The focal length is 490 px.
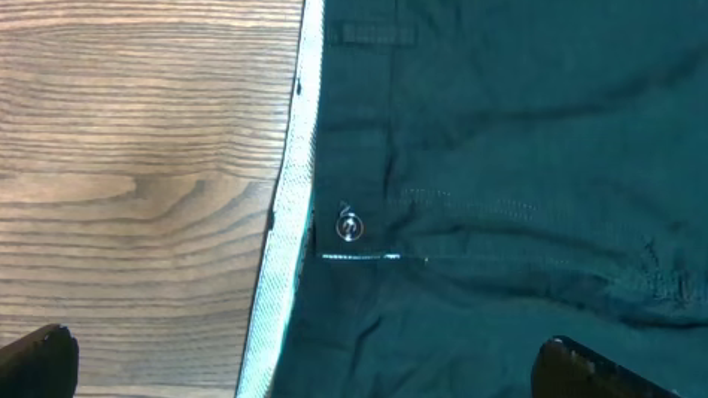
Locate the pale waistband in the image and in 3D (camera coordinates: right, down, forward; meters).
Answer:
(285, 240), at (-0.041, 0.024, 0.283)

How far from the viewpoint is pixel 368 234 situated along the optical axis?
287 mm

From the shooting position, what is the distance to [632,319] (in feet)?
1.006

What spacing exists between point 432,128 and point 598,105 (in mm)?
103

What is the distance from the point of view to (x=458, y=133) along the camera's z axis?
293 mm

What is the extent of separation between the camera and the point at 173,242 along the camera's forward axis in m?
0.275

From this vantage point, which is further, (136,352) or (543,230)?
(543,230)

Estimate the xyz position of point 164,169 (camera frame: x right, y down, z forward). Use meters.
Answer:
(-0.110, -0.017, 0.272)

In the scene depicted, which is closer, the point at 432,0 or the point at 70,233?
the point at 70,233

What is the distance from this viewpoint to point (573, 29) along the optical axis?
0.300 meters

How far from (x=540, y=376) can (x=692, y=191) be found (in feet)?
0.893

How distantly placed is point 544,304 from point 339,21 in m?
0.207

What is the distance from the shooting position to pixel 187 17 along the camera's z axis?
10.61 inches

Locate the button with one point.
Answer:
[349,225]

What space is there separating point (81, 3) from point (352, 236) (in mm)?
207

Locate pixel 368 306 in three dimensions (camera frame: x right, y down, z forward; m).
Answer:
(0.008, 0.063, 0.290)

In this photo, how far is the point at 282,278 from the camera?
0.284 m

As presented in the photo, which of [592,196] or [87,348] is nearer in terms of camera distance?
[87,348]

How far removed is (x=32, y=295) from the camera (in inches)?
10.42
